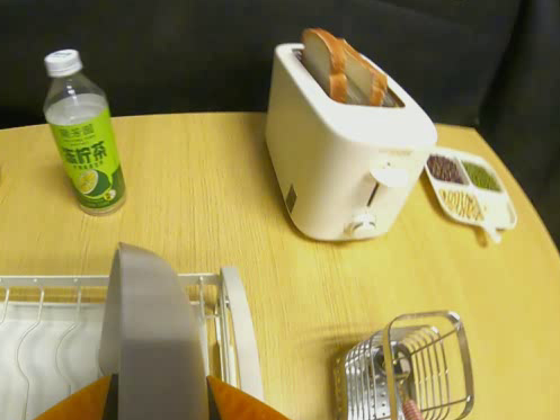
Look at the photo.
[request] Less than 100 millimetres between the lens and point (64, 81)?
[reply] no
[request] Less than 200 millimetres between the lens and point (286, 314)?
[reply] no
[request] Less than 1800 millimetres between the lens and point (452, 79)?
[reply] yes
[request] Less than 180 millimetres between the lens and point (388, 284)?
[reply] no
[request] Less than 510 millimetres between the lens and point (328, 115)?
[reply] yes
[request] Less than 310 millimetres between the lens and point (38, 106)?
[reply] no
